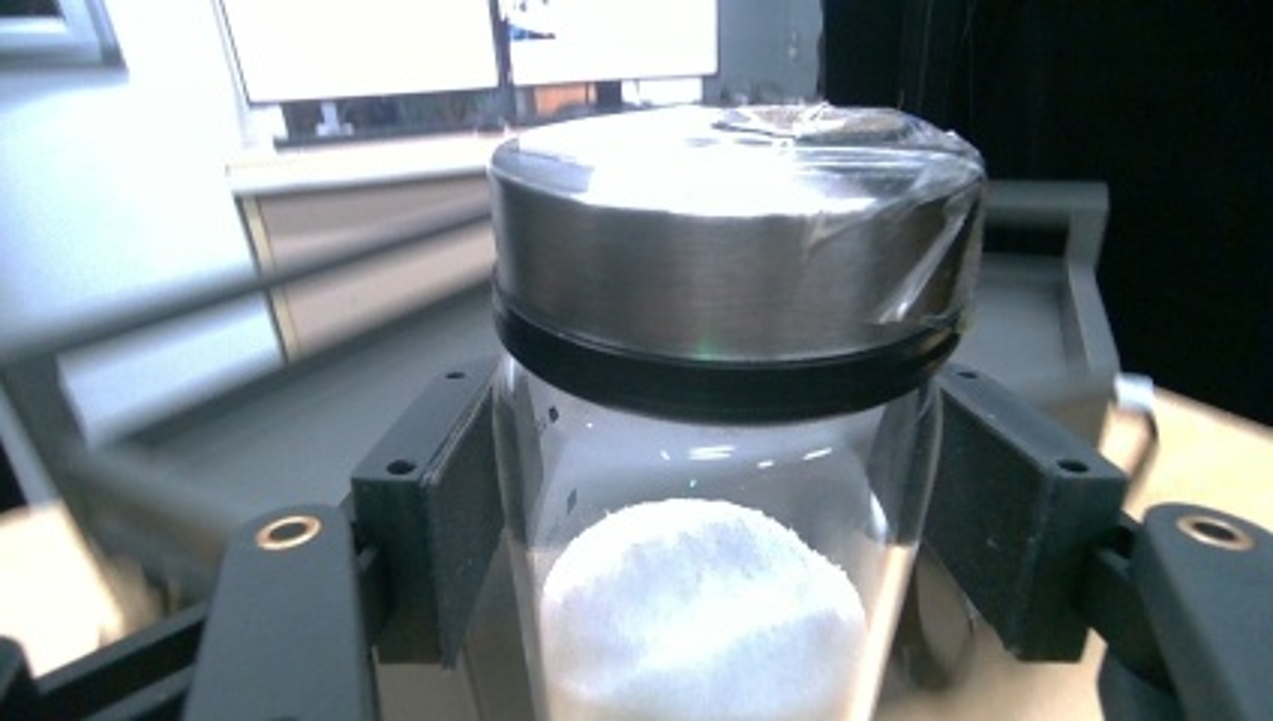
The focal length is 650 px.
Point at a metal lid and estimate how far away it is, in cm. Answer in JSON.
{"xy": [755, 235], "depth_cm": 6.0}
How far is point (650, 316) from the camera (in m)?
0.07
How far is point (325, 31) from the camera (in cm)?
161.6
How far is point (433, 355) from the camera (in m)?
0.29
